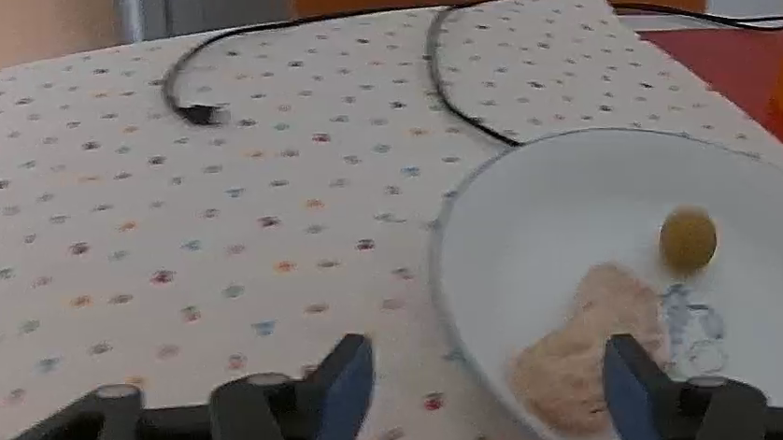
Question: Please state how far the white plate @ x=780, y=309 has to travel left/right, up/down and forward/back, in directions relative to the camera, to get to the small yellow-green round fruit @ x=689, y=241.
Answer: Left by 4.5cm, then up by 3.2cm, then back by 0.3cm.

Question: With the gripper fingers opening to 6.3cm, is the small yellow-green round fruit @ x=689, y=241 too wide to fit between them? Reply YES or NO.
Answer: NO.

